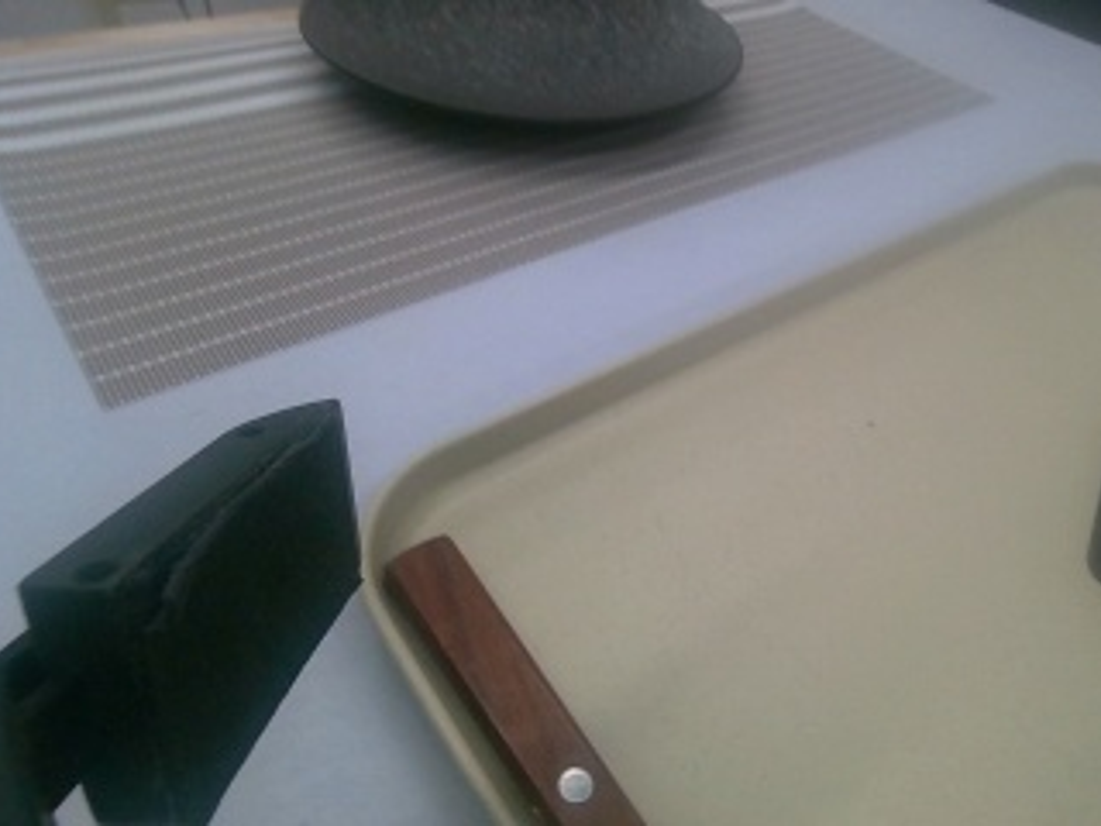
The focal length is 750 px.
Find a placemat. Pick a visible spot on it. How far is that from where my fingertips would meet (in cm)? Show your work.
Where the fingertips would meet: pixel (711, 455), depth ~ 11.2 cm
Placemat: pixel (246, 204), depth ~ 26.5 cm
Ahead = object depth - fingertip depth = 26.5 - 11.2 = 15.3 cm
Right of the fingertips ~ -15.2 cm
Down from the fingertips ~ -8.1 cm
Straight-line distance = sqrt(ahead**2 + right**2 + down**2) = sqrt(15.3**2 + (-15.2)**2 + (-8.1)**2) = 23.0 cm
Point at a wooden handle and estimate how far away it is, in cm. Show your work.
Pixel: (431, 586)
Opposite edges: (478, 719), (543, 674)
Span in pixels = sqrt((543 - 478)**2 + (719 - 674)**2) = 79 px
Real span ~ 1.5 cm
Depth = focal length * real span / span in pixels = 750 * 1.5 / 79 = 14.2 cm
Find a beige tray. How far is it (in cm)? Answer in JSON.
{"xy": [768, 528], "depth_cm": 19.2}
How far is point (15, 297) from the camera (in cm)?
21.8
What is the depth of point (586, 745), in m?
0.140
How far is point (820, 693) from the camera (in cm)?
16.4
